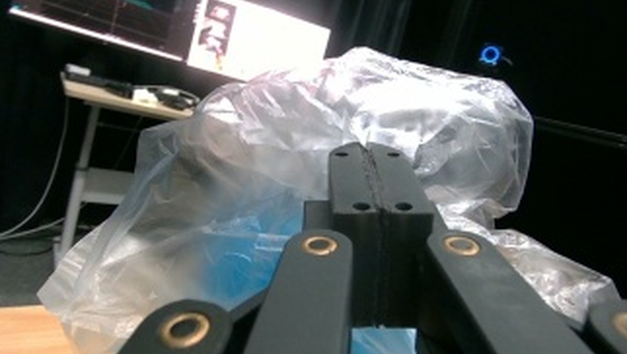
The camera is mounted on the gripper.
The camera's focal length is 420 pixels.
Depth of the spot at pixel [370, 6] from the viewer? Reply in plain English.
Its depth is about 2.48 metres.
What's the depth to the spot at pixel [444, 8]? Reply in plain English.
I'd estimate 1.64 metres.
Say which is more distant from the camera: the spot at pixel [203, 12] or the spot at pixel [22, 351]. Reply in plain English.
The spot at pixel [203, 12] sits farther back.
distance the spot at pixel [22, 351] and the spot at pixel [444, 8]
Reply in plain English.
Approximately 1.69 metres.
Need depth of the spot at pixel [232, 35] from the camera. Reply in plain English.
It's 1.81 metres away.
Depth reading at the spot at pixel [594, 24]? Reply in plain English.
Looks like 1.21 metres.
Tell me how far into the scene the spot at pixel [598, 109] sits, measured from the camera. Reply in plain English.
1.17 metres from the camera.
